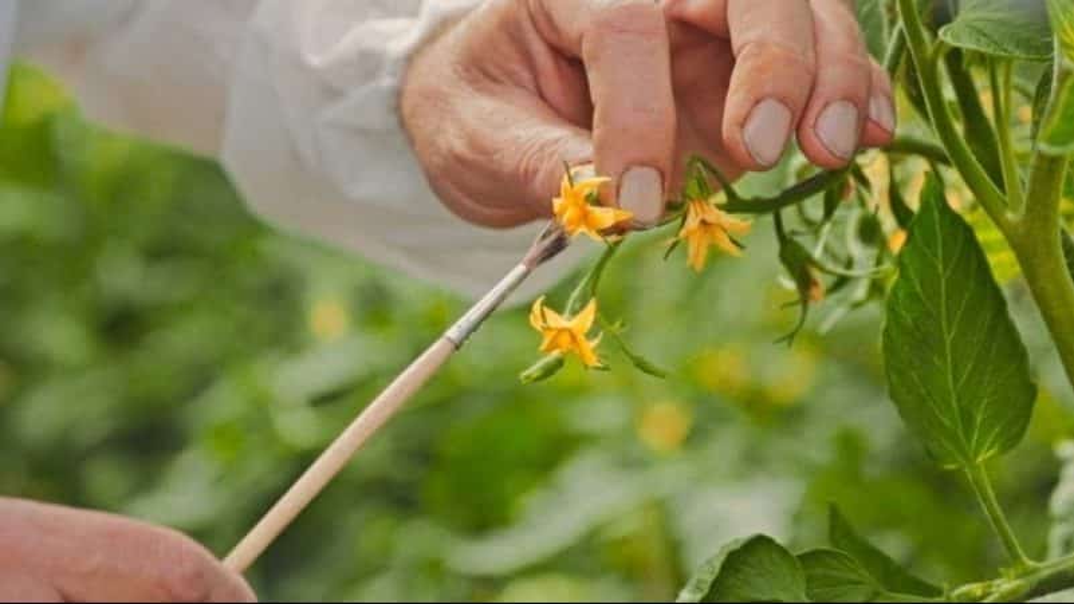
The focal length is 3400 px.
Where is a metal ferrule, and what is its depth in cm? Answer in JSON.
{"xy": [486, 307], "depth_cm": 85.9}
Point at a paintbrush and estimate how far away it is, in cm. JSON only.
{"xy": [388, 403], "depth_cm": 85.4}
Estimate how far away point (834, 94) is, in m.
0.863
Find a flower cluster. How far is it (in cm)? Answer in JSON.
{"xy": [723, 236], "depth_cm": 84.8}
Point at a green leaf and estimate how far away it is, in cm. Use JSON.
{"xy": [953, 343], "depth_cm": 87.9}
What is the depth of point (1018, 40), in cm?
83.6
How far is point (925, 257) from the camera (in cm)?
87.2
